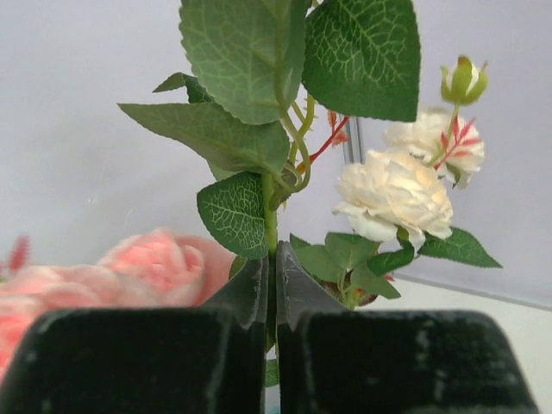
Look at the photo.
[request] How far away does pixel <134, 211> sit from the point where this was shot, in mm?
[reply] 340mm
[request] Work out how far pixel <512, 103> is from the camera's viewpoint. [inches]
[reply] 19.9in
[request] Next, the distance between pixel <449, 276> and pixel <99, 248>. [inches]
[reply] 26.8in
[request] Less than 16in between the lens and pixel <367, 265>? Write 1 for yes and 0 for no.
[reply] 1
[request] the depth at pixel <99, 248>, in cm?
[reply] 31.5cm
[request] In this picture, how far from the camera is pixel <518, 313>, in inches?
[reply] 24.5in
